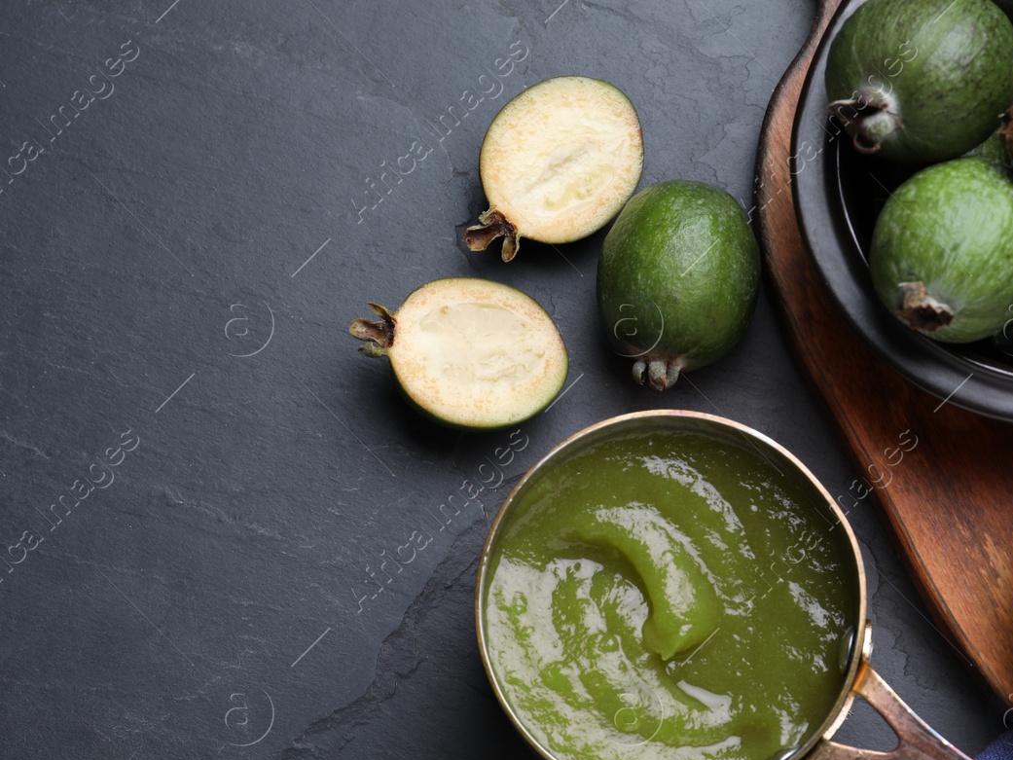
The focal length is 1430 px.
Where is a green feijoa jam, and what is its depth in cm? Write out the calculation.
Position in the image: (669, 612)
Endpoints: (485, 609), (855, 618)
Span in the image = √((855 − 485)² + (618 − 609)²) = 370 px
True span ≈ 8.4 cm
Distance = focal length × true span ÷ span in the image = 1430 × 8.4 ÷ 370 = 32.5 cm
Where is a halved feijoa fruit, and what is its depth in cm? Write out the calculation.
Position in the image: (469, 350)
Endpoints: (350, 322), (564, 376)
Span in the image = √((564 − 350)² + (376 − 322)²) = 221 px
True span ≈ 5.6 cm
Distance = focal length × true span ÷ span in the image = 1430 × 5.6 ÷ 221 = 36.2 cm
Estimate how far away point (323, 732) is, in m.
0.37
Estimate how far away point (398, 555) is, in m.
0.37
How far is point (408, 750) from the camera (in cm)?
37.0
